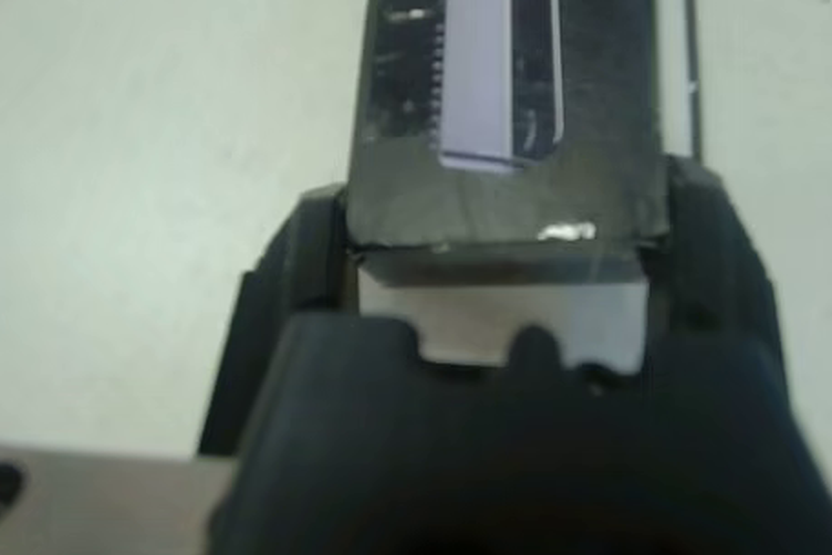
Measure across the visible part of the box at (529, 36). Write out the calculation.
True size ≈ 5.2 cm
Edge pixels: (365, 40), (648, 34)
Size in the image = √((648 - 365)² + (40 - 34)²) = 283 px
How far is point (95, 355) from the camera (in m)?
0.117
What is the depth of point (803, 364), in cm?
13.5
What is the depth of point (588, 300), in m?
0.134
